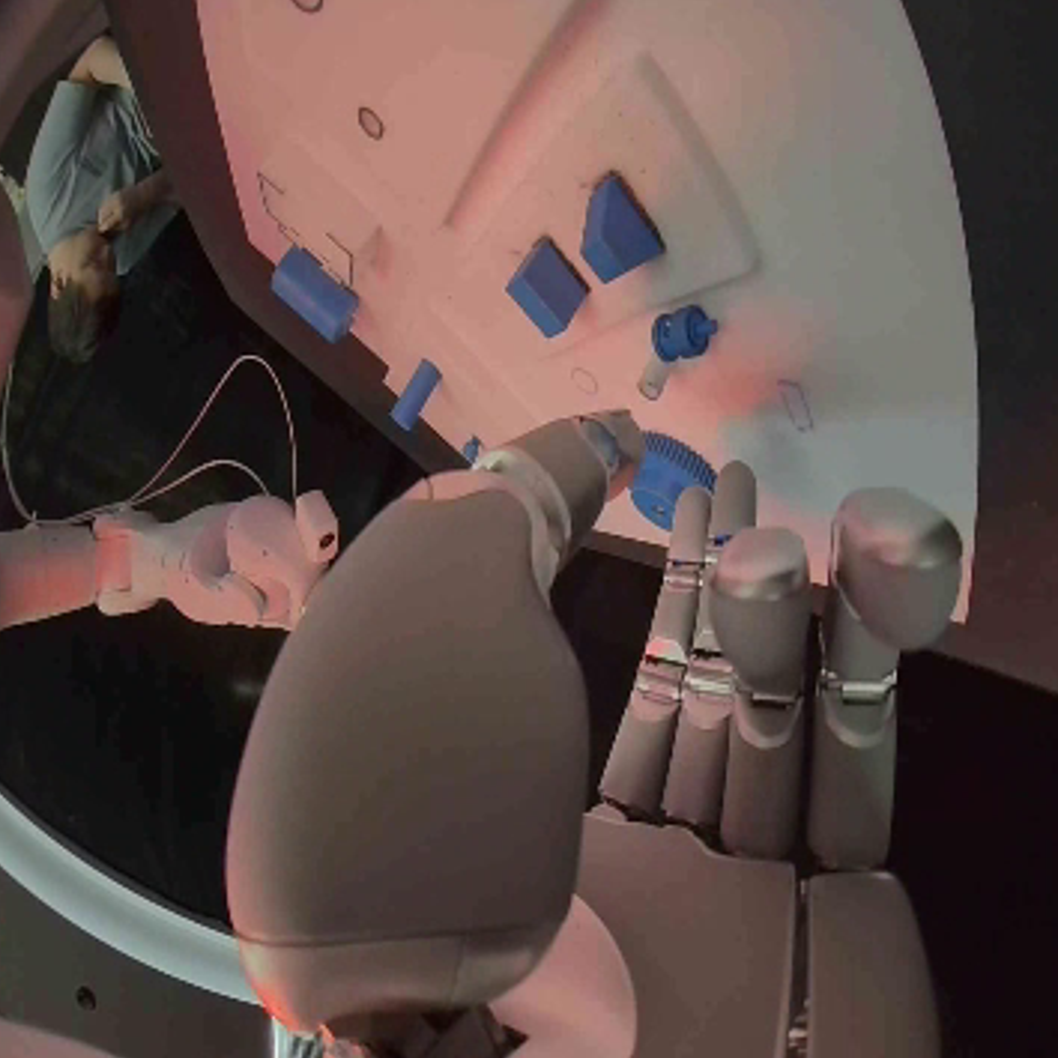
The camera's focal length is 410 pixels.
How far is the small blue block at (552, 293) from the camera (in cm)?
12.0
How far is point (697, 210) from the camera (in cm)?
8.3
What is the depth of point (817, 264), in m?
0.08
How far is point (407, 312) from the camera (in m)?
0.21
